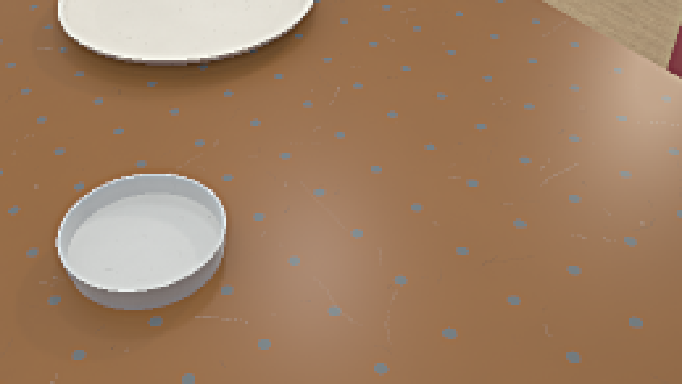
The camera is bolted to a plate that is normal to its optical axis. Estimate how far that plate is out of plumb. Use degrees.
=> 42 deg
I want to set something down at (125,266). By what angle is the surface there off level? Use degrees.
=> 0 deg
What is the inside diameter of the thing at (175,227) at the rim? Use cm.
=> 8.0 cm
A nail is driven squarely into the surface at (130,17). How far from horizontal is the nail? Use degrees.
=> 90 deg
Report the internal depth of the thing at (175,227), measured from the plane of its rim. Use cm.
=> 1.2 cm
